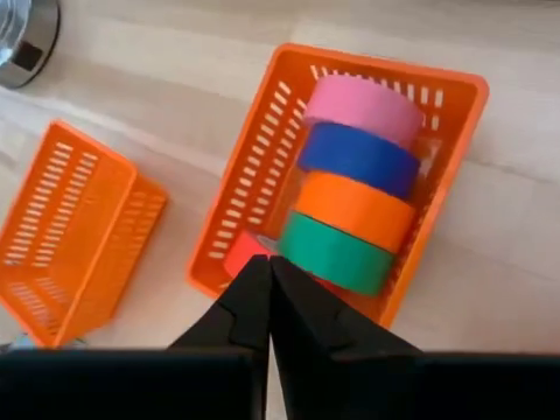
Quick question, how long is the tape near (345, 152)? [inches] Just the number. 2.3
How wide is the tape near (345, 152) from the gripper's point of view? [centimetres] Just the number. 2.4
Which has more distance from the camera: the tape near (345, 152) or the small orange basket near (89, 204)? small orange basket
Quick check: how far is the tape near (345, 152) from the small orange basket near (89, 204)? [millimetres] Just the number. 249
